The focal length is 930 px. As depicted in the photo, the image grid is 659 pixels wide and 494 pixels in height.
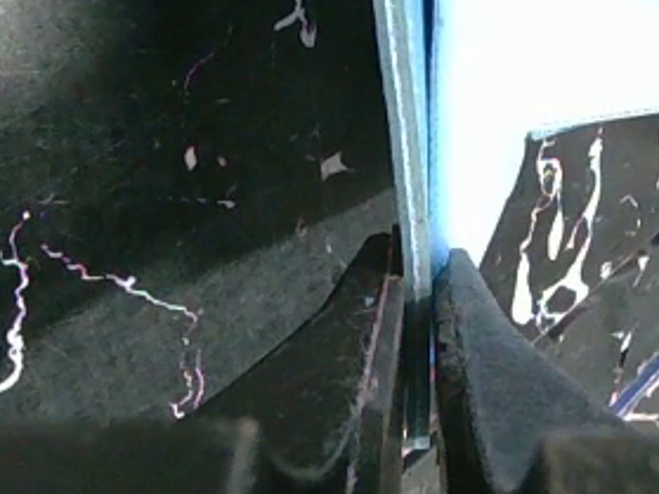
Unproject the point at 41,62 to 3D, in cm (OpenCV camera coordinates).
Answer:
(-3.9, -2.5, 12.9)

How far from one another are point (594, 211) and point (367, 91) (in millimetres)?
116

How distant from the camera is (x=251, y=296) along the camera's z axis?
179mm

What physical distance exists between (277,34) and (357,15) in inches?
0.75

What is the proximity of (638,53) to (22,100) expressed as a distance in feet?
0.411

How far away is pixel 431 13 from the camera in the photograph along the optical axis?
0.359 ft

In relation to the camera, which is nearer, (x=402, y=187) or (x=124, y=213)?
(x=402, y=187)

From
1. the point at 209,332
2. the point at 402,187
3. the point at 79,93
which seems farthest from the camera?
the point at 209,332

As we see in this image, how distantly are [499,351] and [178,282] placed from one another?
80mm

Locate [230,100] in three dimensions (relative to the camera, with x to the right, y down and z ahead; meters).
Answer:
(-0.016, -0.024, 0.155)

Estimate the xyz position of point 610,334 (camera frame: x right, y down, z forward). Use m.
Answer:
(0.097, 0.030, 0.316)

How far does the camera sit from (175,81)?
5.74 inches

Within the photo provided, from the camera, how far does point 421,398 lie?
12.9 cm

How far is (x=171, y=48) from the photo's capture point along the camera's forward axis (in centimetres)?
14.2

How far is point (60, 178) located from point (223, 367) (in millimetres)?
57

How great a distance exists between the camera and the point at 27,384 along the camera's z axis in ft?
0.499

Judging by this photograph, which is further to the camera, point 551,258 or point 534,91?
point 551,258

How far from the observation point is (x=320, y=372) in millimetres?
95

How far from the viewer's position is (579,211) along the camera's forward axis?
261 mm

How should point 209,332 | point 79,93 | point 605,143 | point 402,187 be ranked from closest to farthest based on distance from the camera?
1. point 402,187
2. point 79,93
3. point 209,332
4. point 605,143

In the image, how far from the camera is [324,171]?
17.8 centimetres

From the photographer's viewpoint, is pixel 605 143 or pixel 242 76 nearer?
pixel 242 76

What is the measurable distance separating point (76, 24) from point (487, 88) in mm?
61
